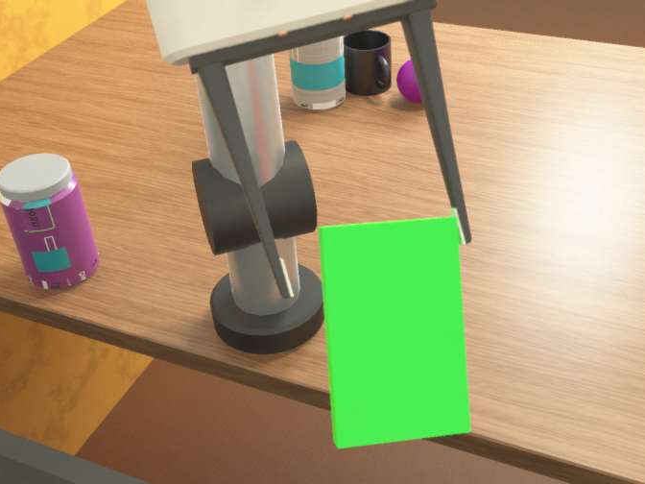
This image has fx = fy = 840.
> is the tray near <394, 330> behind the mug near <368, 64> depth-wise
No.
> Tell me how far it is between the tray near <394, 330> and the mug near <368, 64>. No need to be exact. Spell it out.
Eight hundred eighty-nine millimetres.
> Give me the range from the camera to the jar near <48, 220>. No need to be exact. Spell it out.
Nine hundred six millimetres.
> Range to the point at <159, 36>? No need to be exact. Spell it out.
Four hundred nine millimetres.
